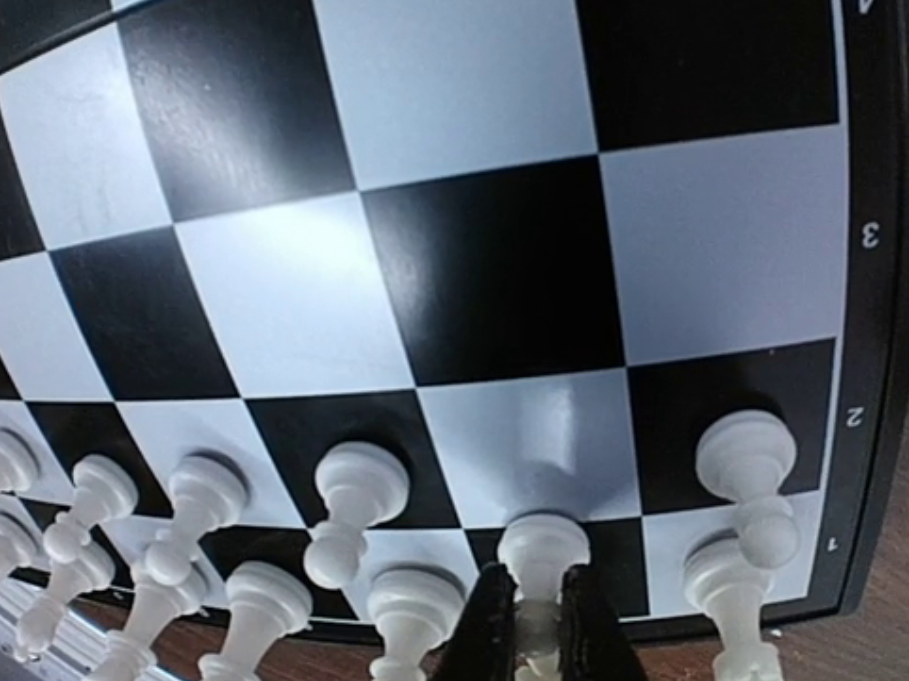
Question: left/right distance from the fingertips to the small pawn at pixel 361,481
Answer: Should be 28 mm to the left.

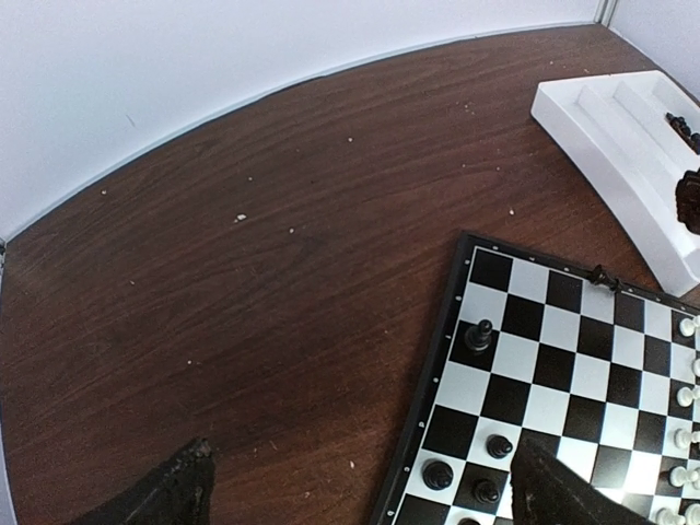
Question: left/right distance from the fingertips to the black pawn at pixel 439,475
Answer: Should be 49 mm to the right.

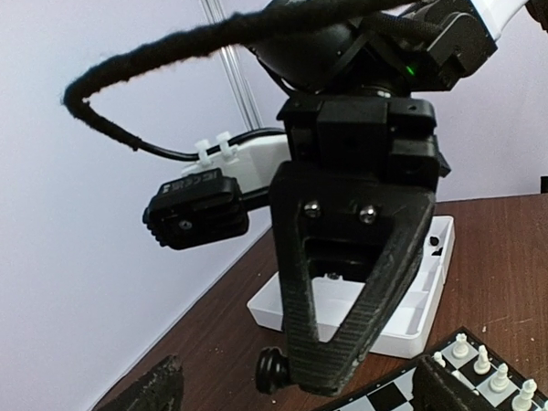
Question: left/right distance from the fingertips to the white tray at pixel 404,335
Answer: Should be 118 mm to the right.

